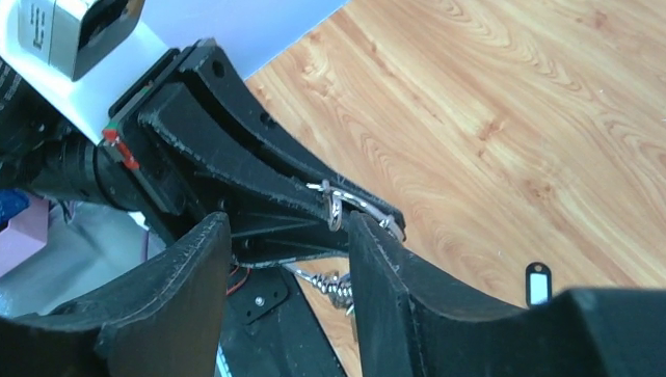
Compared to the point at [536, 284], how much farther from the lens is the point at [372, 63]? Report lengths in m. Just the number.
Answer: 0.183
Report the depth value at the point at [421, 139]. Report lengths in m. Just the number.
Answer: 0.553
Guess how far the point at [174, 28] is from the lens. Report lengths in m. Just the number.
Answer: 0.638
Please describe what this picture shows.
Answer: A black robotic gripper holds part of a silver-coloured metal chain beside a light wood-grain surface, with the dark fingers of the camera's own gripper in the foreground.
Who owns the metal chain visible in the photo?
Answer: The photo does not show who owns the chain, so I cannot tell.
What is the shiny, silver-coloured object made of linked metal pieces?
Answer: A metal chain.
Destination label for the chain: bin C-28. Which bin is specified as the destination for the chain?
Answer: Bin C-28.
